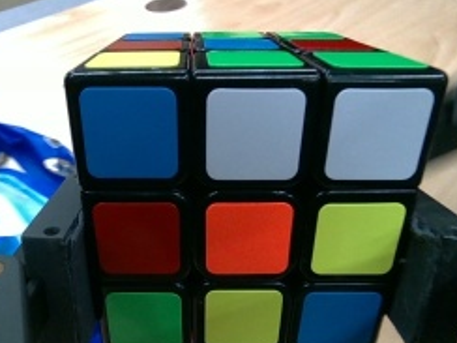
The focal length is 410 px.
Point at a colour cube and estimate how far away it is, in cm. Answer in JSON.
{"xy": [251, 134], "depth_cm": 6.5}
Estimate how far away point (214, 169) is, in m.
0.07
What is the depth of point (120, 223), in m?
0.07
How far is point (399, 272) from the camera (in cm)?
7.2
